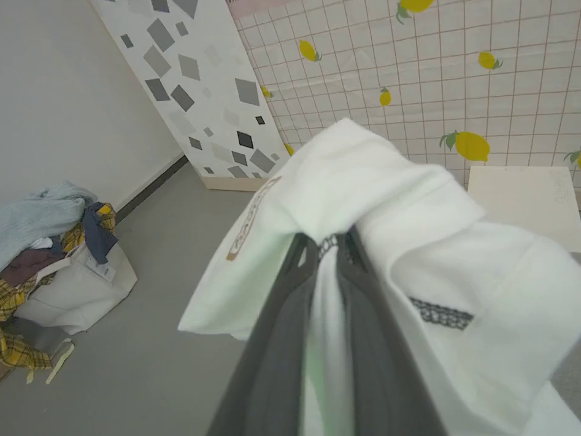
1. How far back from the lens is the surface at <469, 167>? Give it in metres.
around 0.772 m
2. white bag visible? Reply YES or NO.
YES
